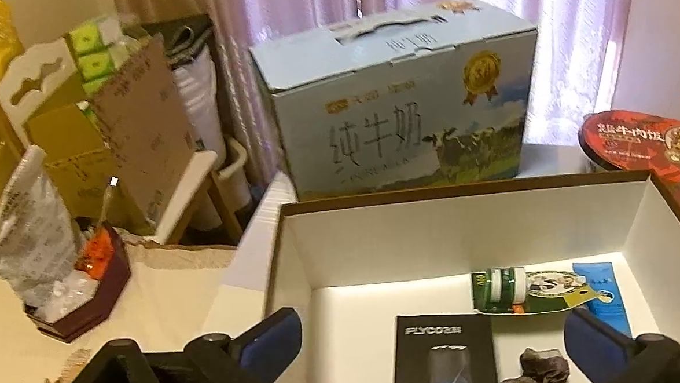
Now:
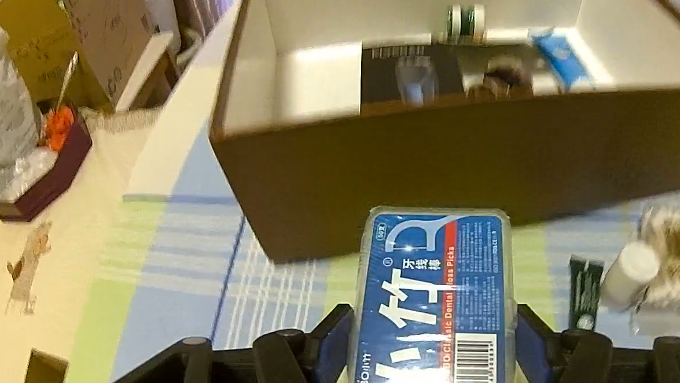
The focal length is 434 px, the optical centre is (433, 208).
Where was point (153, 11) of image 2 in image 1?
[197, 124]
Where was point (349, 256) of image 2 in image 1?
out of view
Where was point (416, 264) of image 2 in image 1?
out of view
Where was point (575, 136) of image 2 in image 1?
out of view
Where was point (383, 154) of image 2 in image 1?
out of view
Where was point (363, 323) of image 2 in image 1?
out of view
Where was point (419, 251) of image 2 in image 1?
out of view
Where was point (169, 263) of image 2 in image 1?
out of view
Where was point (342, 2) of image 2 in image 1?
[376, 248]
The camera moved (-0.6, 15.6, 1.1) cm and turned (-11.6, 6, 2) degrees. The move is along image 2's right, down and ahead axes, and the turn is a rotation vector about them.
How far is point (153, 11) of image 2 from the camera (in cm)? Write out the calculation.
In image 1: (197, 124)
Lens distortion: too large to triangulate
Estimated depth: about 107.1 cm
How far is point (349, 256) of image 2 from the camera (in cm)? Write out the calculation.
In image 1: out of view, so can't triangulate
Estimated depth: about 28.3 cm
